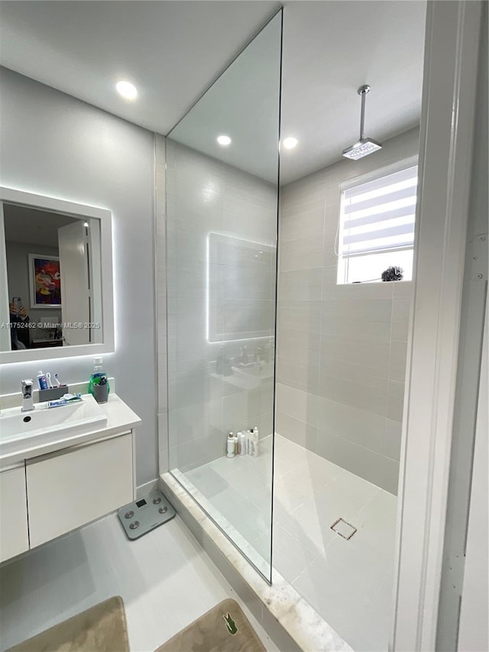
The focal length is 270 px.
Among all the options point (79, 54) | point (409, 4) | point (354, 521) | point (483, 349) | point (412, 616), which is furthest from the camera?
point (354, 521)

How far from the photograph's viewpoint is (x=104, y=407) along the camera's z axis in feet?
5.28

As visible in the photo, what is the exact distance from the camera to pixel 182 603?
4.36 ft

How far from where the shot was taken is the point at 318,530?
171 cm

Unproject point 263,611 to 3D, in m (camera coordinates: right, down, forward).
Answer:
(0.08, 1.26, 1.21)

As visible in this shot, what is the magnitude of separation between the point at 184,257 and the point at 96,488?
57.5 inches

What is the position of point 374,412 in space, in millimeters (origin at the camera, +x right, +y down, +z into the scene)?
(976, 651, 2064)

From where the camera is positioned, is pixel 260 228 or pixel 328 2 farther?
pixel 260 228

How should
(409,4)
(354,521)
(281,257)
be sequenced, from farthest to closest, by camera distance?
1. (281,257)
2. (354,521)
3. (409,4)

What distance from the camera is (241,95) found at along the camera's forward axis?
1451 millimetres

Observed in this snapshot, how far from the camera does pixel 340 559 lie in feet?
5.02

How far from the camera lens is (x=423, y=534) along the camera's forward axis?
72 centimetres

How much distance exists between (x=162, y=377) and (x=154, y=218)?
1.14 m

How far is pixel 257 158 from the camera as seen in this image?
5.34ft

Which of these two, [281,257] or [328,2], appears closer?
[328,2]

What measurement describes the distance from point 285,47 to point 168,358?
6.13 feet

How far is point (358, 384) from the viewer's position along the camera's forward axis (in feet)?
7.03

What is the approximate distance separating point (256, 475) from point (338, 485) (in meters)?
0.72

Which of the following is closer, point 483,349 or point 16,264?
point 483,349

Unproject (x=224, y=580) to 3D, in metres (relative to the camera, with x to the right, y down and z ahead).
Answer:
(-0.11, 1.33, 1.44)

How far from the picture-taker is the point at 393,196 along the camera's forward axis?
197 cm

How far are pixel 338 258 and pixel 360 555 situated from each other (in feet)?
6.53

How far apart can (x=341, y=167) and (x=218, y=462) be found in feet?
8.32
